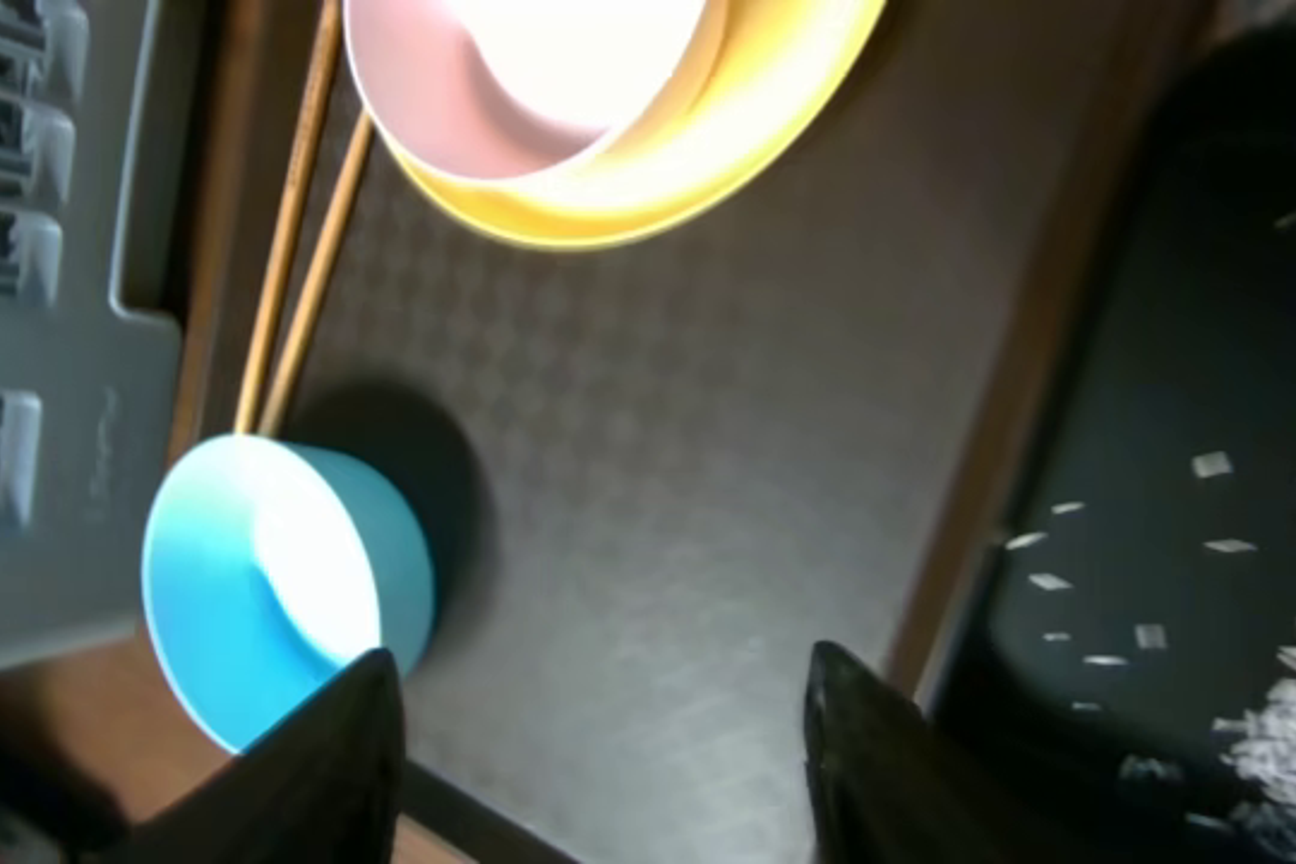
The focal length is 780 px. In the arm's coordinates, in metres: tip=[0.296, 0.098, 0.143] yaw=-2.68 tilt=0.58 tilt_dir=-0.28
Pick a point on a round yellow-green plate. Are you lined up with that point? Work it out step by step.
Round yellow-green plate: at (795, 39)
Going straight down, the gripper lands at: (815, 525)
Gap right in the picture ≈ -0.005 m
Gap up in the picture ≈ 0.140 m
Picture right, in the arm's axes = (cos(yaw), sin(yaw)) = (cos(-2.68), sin(-2.68)) = (-0.895, -0.445)
Picture up, in the arm's axes = (-sin(yaw), cos(yaw)) = (0.445, -0.895)
Move = gap right * picture right + gap up * picture up = -0.005 * (-0.895, -0.445) + 0.140 * (0.445, -0.895) = (0.067, -0.123) m
Goal = tip + move = (0.296, 0.098) + (0.067, -0.123) = (0.363, -0.025) m
Distance to move = sqrt(0.067^2 + (-0.123)^2) = 0.140 m
Lined up (within 0.02 m)? 0.140 >= 0.02, so no
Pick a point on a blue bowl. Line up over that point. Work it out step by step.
Blue bowl: at (289, 577)
Going straight down, the gripper lands at: (815, 525)
Gap right in the picture ≈ -0.215 m
Gap up in the picture ≈ -0.038 m
Picture right, in the arm's axes = (cos(yaw), sin(yaw)) = (cos(-2.68), sin(-2.68)) = (-0.895, -0.445)
Picture up, in the arm's axes = (-sin(yaw), cos(yaw)) = (0.445, -0.895)
Move = gap right * picture right + gap up * picture up = -0.215 * (-0.895, -0.445) + (-0.038) * (0.445, -0.895) = (0.176, 0.130) m
Goal = tip + move = (0.296, 0.098) + (0.176, 0.130) = (0.472, 0.228) m
Distance to move = sqrt(0.176^2 + 0.130^2) = 0.219 m
Already lined up (within 0.02 m)? 0.219 >= 0.02, so no
